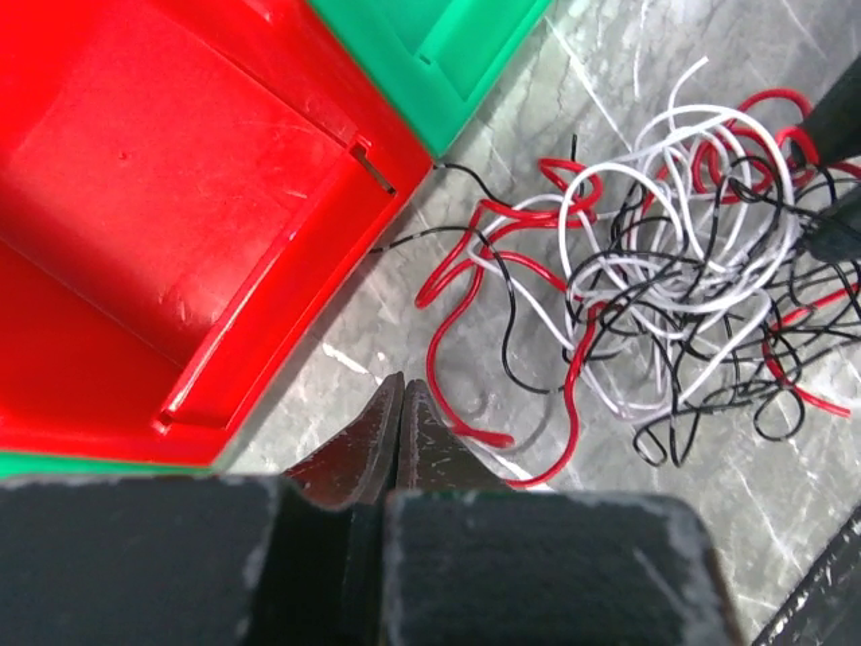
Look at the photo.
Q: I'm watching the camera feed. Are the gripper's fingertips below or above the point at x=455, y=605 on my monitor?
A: above
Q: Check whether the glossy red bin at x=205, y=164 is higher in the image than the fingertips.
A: yes
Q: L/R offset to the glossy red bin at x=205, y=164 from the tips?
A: 2.9 inches left
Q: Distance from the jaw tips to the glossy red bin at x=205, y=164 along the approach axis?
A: approx. 3.1 inches
